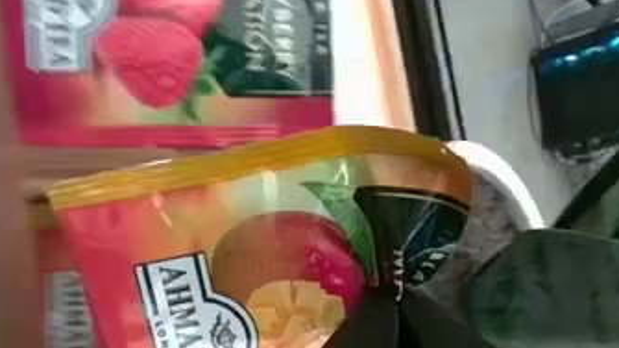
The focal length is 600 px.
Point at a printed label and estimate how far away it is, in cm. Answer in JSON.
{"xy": [200, 324], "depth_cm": 10.6}
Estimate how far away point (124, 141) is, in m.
0.128
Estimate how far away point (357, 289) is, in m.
0.106
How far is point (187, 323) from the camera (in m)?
0.106
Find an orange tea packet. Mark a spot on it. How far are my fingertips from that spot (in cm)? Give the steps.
Where the fingertips would meet: pixel (405, 309), depth ~ 10.9 cm
Orange tea packet: pixel (233, 243), depth ~ 10.5 cm
Ahead = object depth - fingertip depth = 10.5 - 10.9 = -0.4 cm
Right of the fingertips ~ -3.1 cm
Down from the fingertips ~ -1.2 cm
Total distance = sqrt(ahead**2 + right**2 + down**2) = sqrt((-0.4)**2 + (-3.1)**2 + (-1.2)**2) = 3.3 cm
